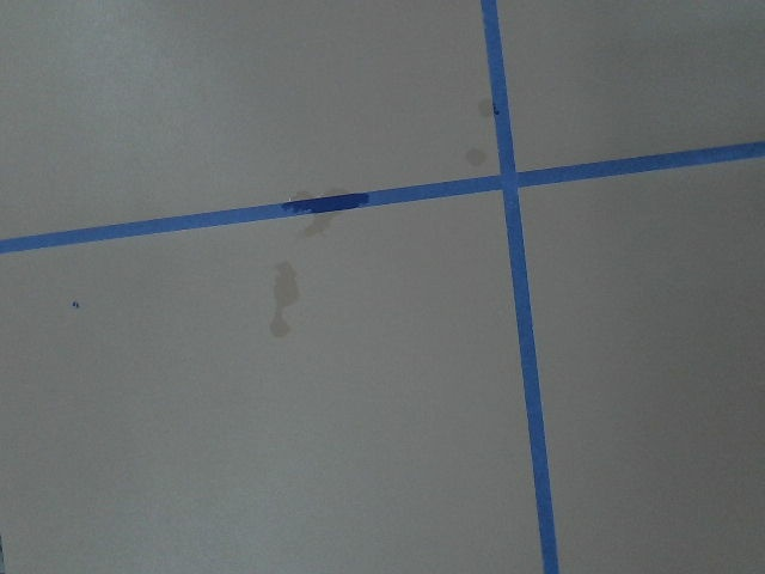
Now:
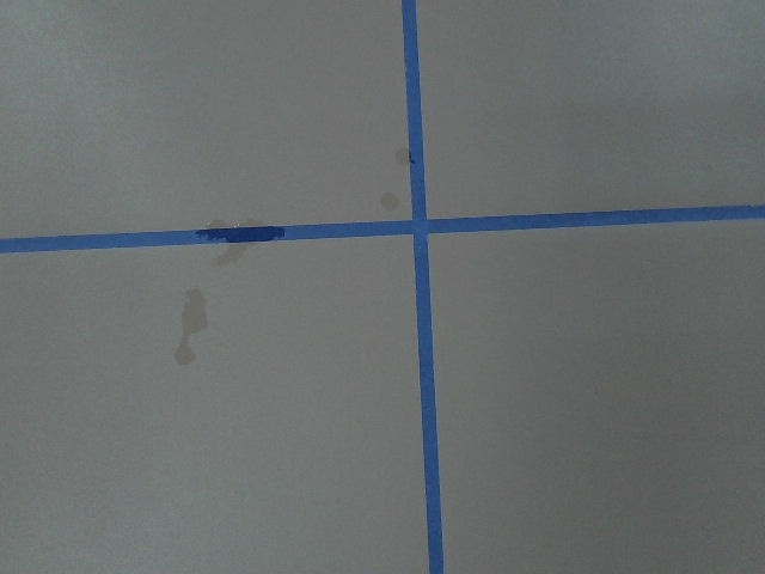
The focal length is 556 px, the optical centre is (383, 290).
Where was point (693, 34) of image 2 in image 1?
out of view
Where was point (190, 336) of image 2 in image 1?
[283, 310]
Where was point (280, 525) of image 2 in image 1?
[385, 492]
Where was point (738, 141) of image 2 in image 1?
out of view
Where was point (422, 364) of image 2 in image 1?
[520, 324]
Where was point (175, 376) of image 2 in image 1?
[271, 349]
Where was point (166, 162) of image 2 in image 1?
[247, 137]
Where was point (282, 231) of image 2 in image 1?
[367, 197]
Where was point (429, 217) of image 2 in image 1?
[518, 170]
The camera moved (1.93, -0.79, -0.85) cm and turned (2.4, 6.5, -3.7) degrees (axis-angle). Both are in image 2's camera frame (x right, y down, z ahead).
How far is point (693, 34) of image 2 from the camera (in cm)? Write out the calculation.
Match in image 1: out of view, so can't triangulate
Depth: about 38.9 cm
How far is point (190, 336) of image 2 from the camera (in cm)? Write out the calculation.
Match in image 1: (283, 310)
Lens distortion: small
Without the rotation = (283, 310) rotated by (-2.4, -6.5, 3.7) degrees = (214, 325)
Disparity in x = 214 - 190 = 24 px
Pixels from centre = 214 - 383 = -169 px
Depth = (focal length * move right - pixels from centre * move ahead) / disparity = (556 * 1.93 - (-169) * (-0.85)) / 24 = (1073.08 - 143.65) / 24 = 929.43 / 24 = 38.7 cm
